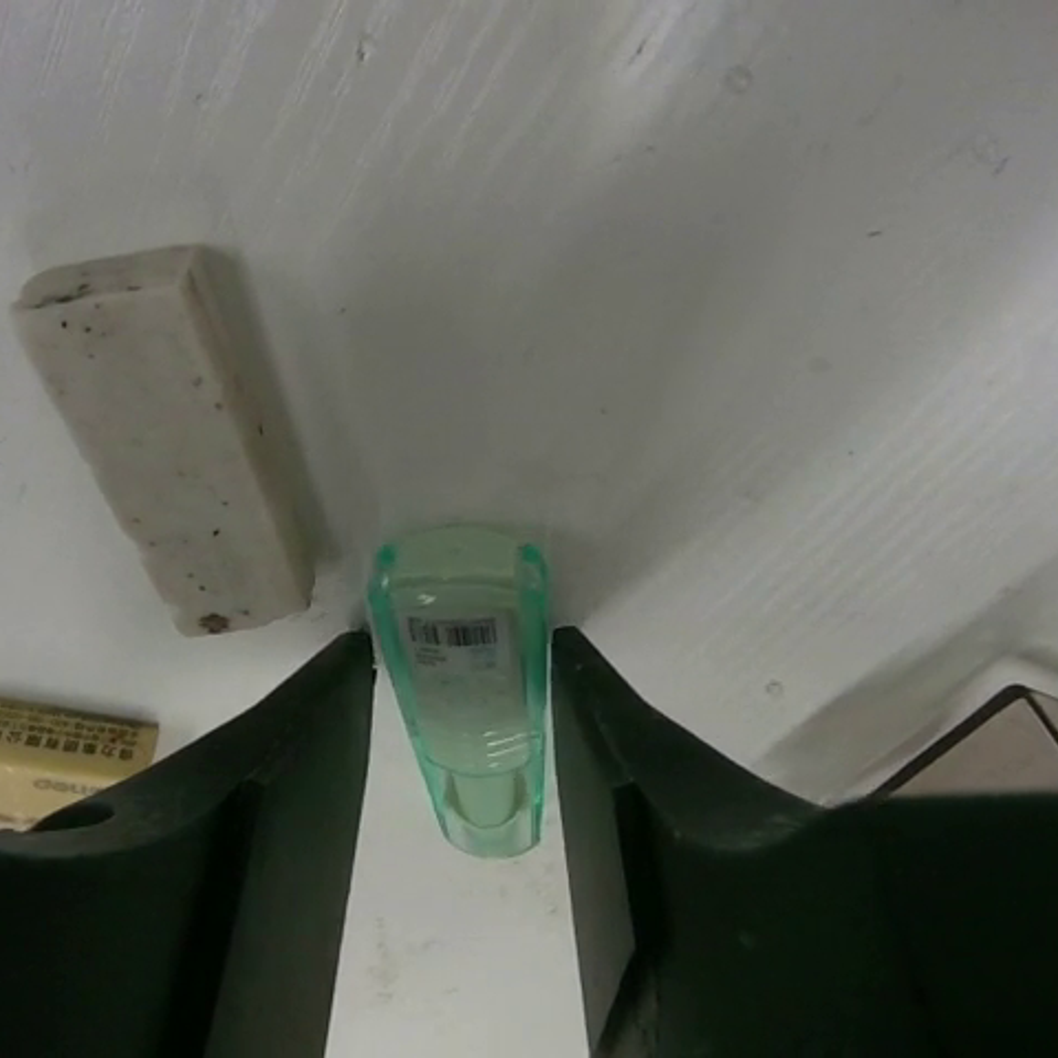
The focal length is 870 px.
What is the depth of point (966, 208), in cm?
10.7
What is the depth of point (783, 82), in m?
0.096
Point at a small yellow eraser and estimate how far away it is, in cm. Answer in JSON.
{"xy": [51, 757], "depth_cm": 15.0}
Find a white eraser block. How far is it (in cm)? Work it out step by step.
Position in the image: (168, 428)
Opposite edges: (93, 260), (285, 615)
Size in the image = sqrt((285 - 93)^2 + (615 - 260)^2) = 404 px
Physical size: about 5.5 cm
Depth = focal length * physical size / size in the image = 870 * 5.5 / 404 = 11.8 cm
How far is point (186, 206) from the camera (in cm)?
9.9
